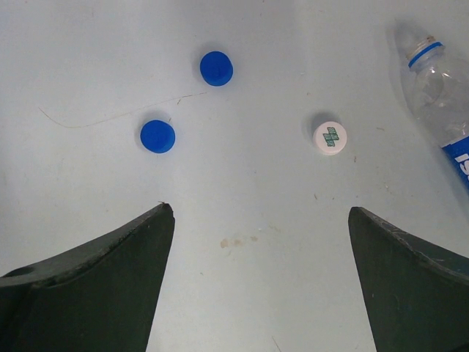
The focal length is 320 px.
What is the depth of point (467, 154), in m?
0.250
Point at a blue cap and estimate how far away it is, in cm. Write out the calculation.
Location: (217, 69)
Edge pixels: (216, 51), (216, 86)
Apparent size = 86 − 51 = 35 px
Real size ≈ 3.2 cm
Depth = focal length × real size / apparent size = 320 × 3.2 / 35 = 29.3 cm
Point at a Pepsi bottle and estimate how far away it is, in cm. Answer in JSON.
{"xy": [459, 105], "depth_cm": 29.2}
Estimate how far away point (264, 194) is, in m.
0.296
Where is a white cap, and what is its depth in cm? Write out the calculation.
Location: (329, 135)
Edge pixels: (318, 148), (343, 127)
Apparent size = √((343 − 318)² + (148 − 127)²) = 33 px
Real size ≈ 2.9 cm
Depth = focal length × real size / apparent size = 320 × 2.9 / 33 = 28.1 cm
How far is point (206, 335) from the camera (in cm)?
29.0
